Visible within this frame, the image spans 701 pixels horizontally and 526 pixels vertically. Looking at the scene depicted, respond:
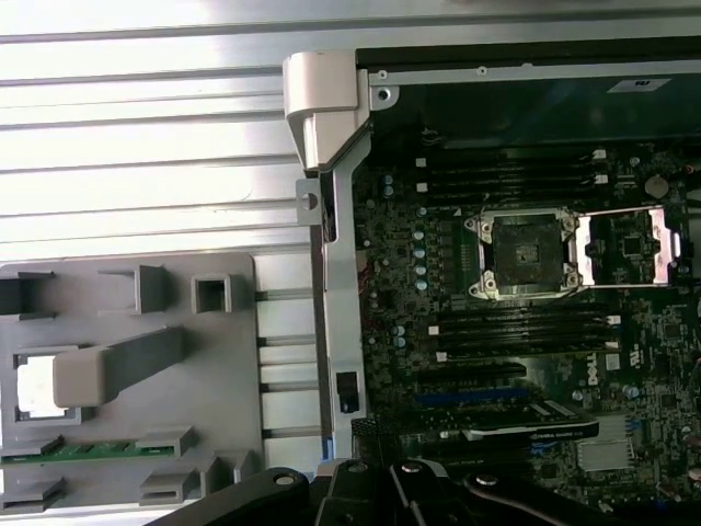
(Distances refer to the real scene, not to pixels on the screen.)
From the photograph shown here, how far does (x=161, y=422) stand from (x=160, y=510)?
7.4cm

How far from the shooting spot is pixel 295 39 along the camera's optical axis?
1.267 feet

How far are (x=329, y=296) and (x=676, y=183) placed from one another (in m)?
0.341

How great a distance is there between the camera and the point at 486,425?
0.963 ft

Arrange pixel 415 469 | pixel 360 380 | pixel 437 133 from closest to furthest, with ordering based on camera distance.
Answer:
1. pixel 415 469
2. pixel 360 380
3. pixel 437 133

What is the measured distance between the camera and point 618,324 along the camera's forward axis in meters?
0.358

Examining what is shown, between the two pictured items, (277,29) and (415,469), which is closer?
(415,469)

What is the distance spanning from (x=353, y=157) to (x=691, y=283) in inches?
12.88

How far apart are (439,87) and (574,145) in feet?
0.670

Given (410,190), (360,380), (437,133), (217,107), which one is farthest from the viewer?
(217,107)

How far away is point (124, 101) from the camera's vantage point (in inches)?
15.03

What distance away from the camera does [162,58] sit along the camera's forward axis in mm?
383

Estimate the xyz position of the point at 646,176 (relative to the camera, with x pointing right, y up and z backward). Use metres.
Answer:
(0.255, 0.077, -0.367)

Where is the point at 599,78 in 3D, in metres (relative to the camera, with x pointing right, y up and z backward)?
(0.127, 0.096, -0.218)

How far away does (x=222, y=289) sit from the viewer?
0.366 meters

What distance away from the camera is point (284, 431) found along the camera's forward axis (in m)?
0.374

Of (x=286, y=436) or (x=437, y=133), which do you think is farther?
(x=286, y=436)

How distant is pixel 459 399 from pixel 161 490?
0.248 metres

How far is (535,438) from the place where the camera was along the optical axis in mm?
291

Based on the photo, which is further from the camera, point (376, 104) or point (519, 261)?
point (519, 261)

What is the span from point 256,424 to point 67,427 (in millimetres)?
160

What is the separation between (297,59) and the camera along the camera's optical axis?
21.5cm

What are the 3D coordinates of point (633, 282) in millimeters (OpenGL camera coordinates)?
(241, -12, -365)
